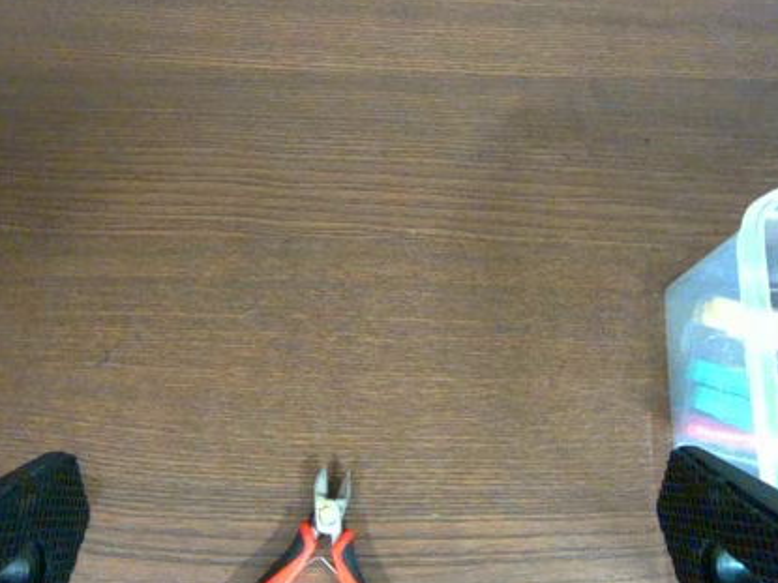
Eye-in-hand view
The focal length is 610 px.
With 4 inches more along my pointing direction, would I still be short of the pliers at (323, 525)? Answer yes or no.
yes

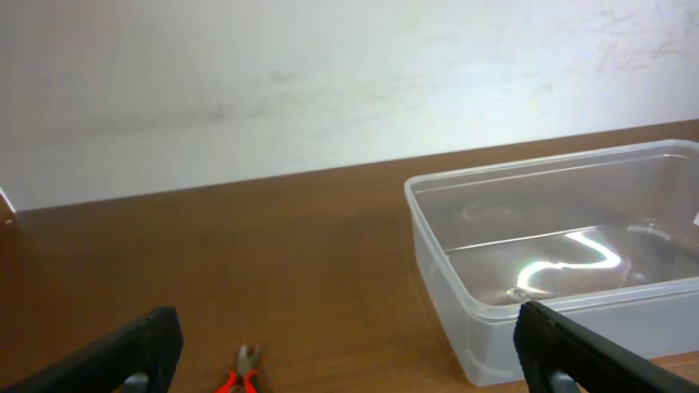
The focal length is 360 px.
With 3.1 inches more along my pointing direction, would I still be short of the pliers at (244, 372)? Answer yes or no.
yes

